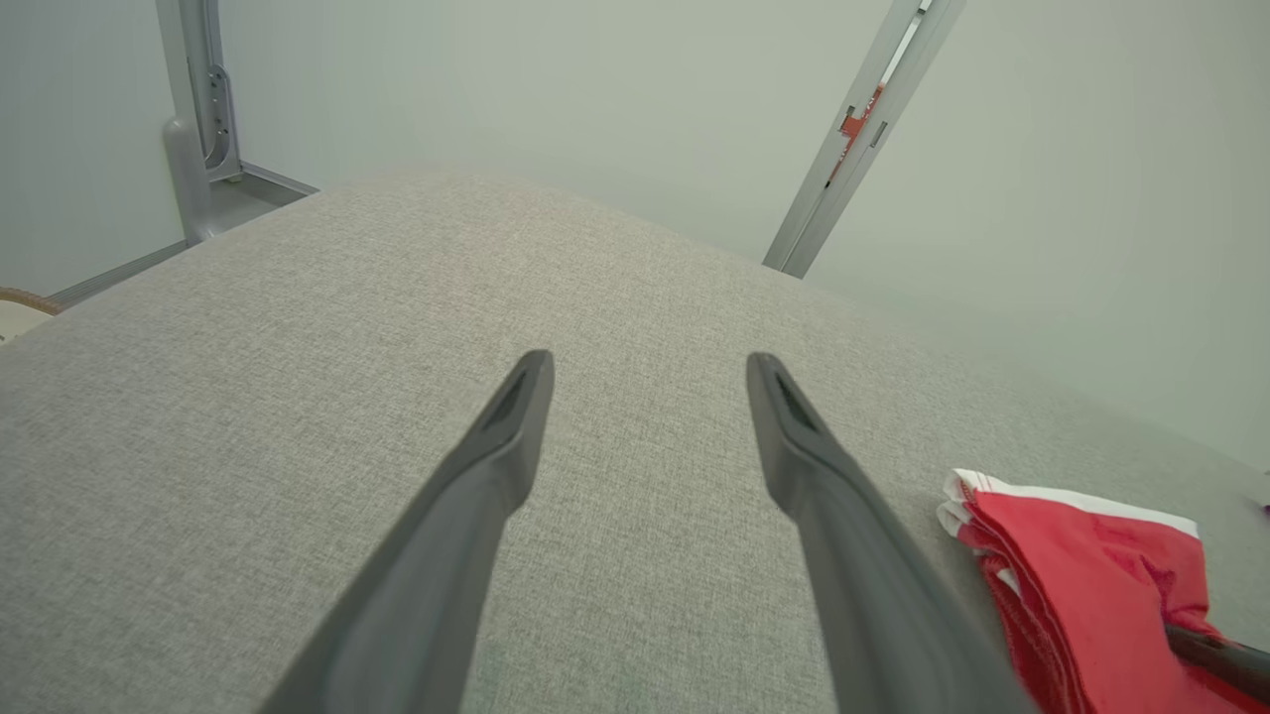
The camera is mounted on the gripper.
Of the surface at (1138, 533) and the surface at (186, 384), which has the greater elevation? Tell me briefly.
Of the surface at (1138, 533) and the surface at (186, 384), the surface at (1138, 533) is higher.
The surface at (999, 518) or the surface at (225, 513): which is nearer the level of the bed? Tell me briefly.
The one that's lower is the surface at (225, 513).
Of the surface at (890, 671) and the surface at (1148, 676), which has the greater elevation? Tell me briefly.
Of the surface at (890, 671) and the surface at (1148, 676), the surface at (890, 671) is higher.
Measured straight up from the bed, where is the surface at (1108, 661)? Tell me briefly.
Relative to the bed, the height of the surface at (1108, 661) is 35mm.
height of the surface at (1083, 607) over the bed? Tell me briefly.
Measured up from the bed, the surface at (1083, 607) is at 36mm.
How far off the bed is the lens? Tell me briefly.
The lens's height over the bed is 186mm.
